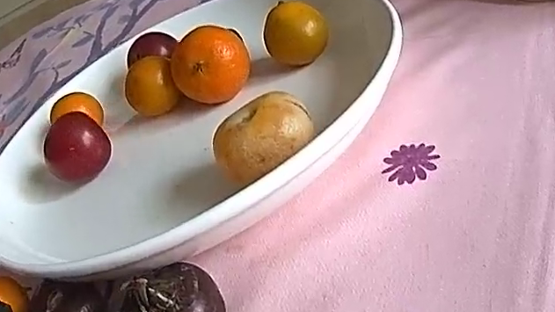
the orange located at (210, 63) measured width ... 44 millimetres.
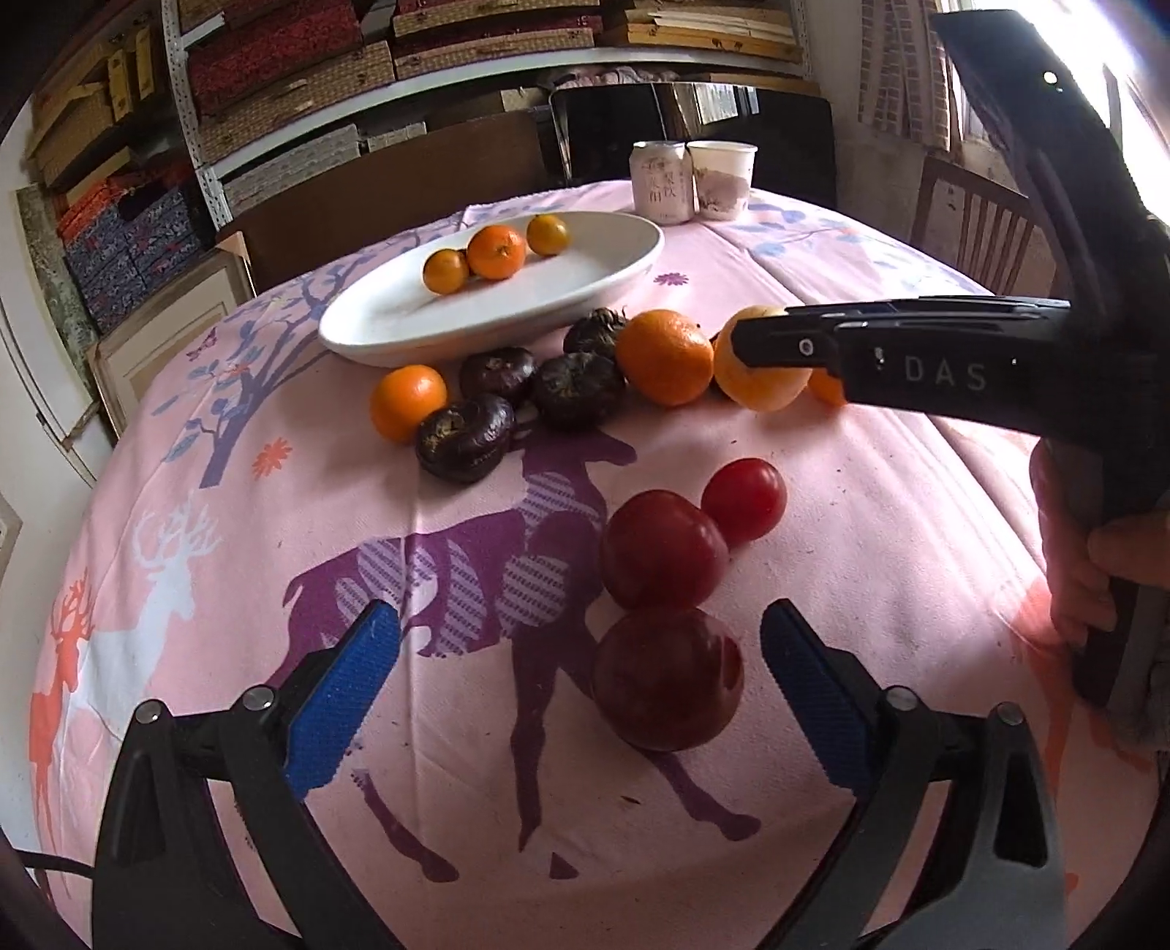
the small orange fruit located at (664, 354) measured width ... 45 millimetres.
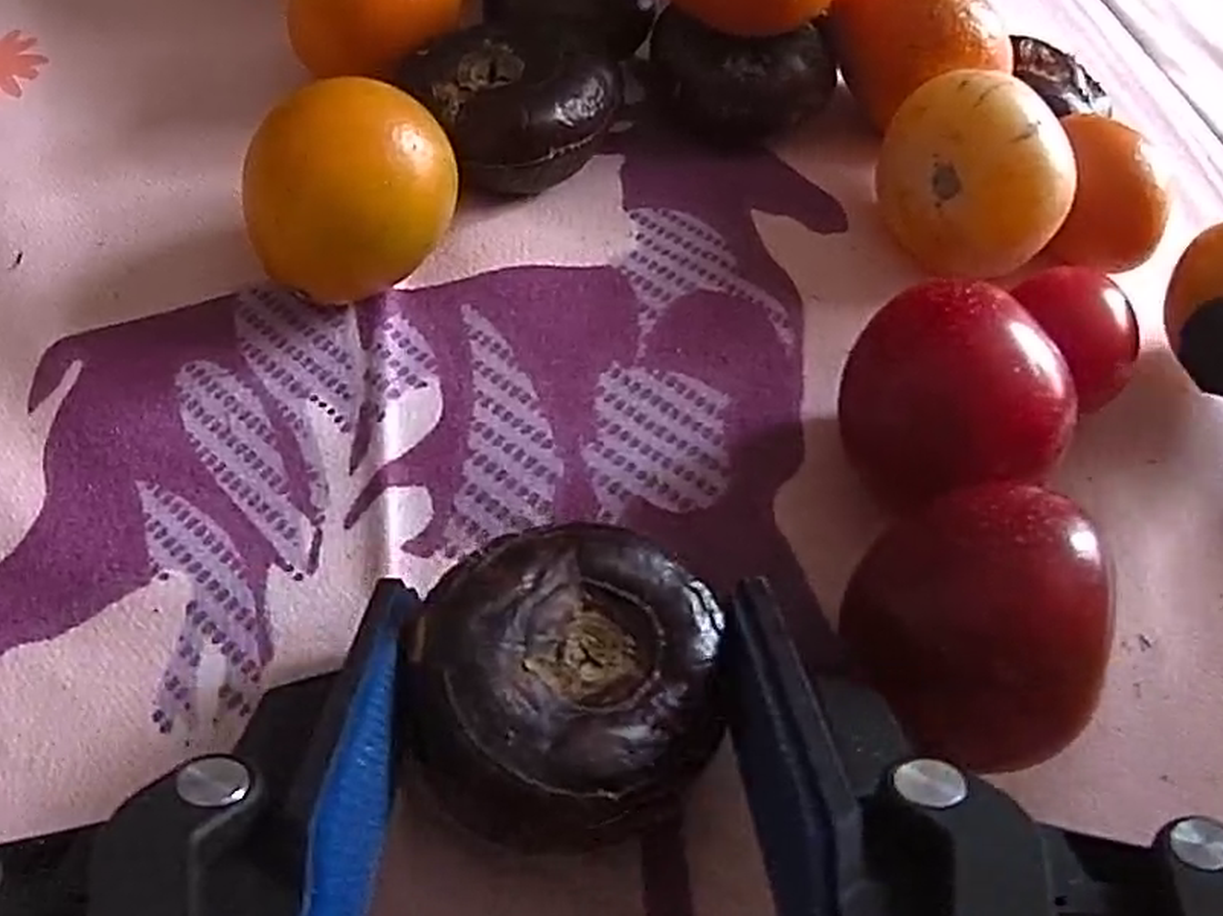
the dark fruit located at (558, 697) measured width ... 36 millimetres.
